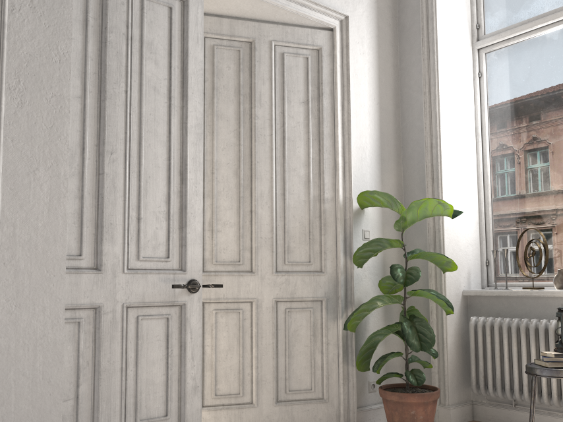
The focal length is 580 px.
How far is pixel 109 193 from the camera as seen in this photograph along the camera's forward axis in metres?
3.04

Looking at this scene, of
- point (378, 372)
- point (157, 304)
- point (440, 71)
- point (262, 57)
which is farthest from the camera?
point (440, 71)

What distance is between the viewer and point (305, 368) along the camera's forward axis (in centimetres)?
389

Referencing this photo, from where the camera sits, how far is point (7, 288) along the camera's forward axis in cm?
266

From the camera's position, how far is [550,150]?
165 inches

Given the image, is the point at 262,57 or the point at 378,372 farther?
the point at 262,57

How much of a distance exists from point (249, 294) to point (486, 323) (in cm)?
165

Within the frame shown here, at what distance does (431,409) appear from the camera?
364cm

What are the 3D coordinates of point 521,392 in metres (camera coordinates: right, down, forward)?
(1.58, 1.20, 3.81)

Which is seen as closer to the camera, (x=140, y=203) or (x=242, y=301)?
(x=140, y=203)

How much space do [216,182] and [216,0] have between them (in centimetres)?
118

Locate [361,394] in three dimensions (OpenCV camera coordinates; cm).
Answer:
(56, 128, 404)

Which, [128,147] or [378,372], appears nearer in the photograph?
[128,147]

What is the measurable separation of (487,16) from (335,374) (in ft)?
9.95

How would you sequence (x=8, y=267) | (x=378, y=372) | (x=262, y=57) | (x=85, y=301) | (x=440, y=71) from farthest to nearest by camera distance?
(x=440, y=71)
(x=262, y=57)
(x=378, y=372)
(x=85, y=301)
(x=8, y=267)

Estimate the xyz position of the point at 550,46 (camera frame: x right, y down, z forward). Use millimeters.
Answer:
(1938, -1185, 4251)

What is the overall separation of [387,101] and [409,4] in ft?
2.61

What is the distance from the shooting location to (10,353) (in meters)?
2.64

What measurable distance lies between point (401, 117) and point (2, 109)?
2.94m

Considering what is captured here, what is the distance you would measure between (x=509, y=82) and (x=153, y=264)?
3036mm

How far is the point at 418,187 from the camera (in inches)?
174

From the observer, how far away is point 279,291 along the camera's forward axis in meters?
3.89

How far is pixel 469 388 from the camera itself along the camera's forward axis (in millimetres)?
4230
